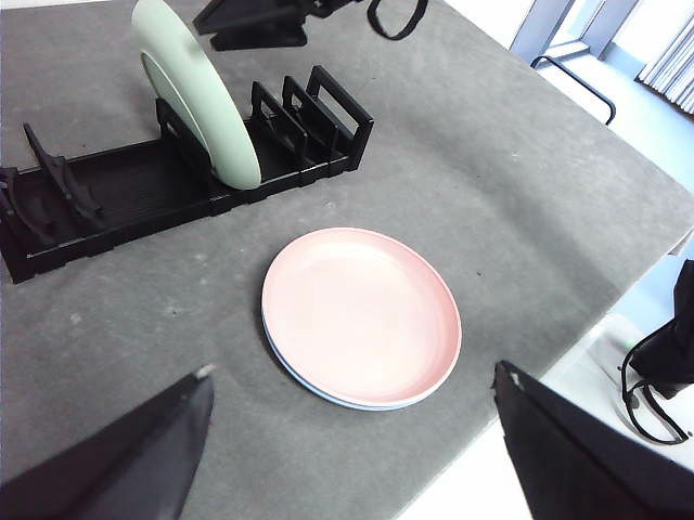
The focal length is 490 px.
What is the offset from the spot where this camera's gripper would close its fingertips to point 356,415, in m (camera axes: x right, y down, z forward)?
(0.000, 0.111, 0.324)

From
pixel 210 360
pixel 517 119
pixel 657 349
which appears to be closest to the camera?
pixel 210 360

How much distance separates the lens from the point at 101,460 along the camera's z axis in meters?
0.08

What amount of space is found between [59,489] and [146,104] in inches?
24.98

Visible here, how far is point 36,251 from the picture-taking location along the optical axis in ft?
1.41

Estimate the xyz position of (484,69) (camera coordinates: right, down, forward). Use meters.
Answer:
(0.245, -0.364, 0.941)

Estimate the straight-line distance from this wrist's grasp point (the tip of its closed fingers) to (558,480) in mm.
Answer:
50

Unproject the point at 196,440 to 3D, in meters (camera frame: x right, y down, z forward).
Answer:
(-0.035, 0.040, 0.110)

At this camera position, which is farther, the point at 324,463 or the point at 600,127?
the point at 600,127

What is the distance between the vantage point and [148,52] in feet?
1.43

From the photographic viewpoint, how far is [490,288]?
592 millimetres

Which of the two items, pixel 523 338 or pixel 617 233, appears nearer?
pixel 523 338

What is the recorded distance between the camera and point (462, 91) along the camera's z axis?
2.847 feet

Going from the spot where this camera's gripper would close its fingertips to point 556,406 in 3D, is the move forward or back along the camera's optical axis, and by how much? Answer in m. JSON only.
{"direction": "back", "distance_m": 0.027}

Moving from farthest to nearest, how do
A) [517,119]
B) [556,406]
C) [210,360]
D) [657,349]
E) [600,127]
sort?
[600,127]
[517,119]
[657,349]
[210,360]
[556,406]

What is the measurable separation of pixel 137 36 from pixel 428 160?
41.2 cm

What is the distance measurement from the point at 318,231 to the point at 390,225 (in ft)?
0.40

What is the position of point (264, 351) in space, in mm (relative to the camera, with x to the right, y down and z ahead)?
(-85, 85, 460)

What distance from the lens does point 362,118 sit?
60.1cm

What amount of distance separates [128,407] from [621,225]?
70.2cm

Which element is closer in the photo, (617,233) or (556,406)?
(556,406)

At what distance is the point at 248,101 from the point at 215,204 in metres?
0.22

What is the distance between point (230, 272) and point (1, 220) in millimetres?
195

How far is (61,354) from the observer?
40.6 cm

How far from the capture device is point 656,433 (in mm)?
525

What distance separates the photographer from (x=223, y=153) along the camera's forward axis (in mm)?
454

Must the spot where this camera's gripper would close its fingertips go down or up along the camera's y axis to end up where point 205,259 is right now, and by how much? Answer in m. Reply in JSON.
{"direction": "up", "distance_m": 0.031}
